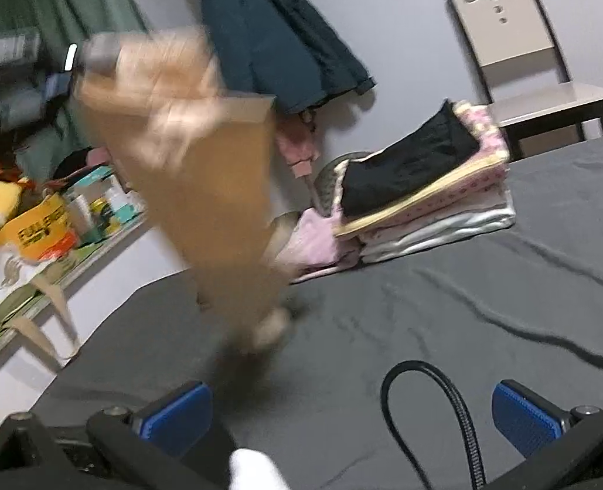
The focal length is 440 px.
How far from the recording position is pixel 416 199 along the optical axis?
0.538 m

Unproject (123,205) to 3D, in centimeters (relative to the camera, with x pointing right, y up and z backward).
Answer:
(-53.3, 12.4, -120.4)

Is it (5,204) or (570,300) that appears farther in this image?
(5,204)

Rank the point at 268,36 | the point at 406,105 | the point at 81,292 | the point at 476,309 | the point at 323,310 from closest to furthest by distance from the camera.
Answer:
the point at 476,309, the point at 323,310, the point at 81,292, the point at 268,36, the point at 406,105

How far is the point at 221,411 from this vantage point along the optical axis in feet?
1.516

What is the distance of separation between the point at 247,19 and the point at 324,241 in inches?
42.47

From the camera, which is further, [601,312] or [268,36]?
[268,36]

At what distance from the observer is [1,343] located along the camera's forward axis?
69.9 centimetres

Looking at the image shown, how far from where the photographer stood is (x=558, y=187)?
0.536 meters

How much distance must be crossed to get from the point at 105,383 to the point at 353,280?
1.544 ft

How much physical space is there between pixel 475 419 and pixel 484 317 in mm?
126

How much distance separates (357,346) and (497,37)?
1.468 meters

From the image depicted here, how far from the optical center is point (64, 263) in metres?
0.926

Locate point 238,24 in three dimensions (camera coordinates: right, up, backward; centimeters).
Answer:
(-23.4, 75.8, -132.9)

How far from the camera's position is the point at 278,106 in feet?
4.840

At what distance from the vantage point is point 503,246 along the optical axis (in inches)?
19.01

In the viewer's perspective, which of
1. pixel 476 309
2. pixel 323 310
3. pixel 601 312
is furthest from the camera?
pixel 323 310

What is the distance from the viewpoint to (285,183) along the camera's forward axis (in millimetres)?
1897

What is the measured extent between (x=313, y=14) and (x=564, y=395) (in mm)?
1580

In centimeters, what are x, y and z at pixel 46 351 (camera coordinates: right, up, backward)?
(-54.7, -21.1, -77.3)

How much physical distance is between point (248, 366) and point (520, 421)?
45.7 cm

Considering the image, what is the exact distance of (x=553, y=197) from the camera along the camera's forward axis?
521mm

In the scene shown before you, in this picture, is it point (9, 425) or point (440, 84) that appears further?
point (440, 84)
